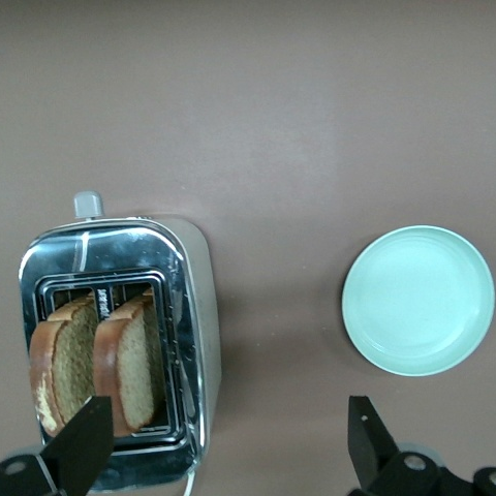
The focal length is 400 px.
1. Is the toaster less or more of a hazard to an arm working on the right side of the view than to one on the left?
Less
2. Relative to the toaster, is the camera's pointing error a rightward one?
Yes
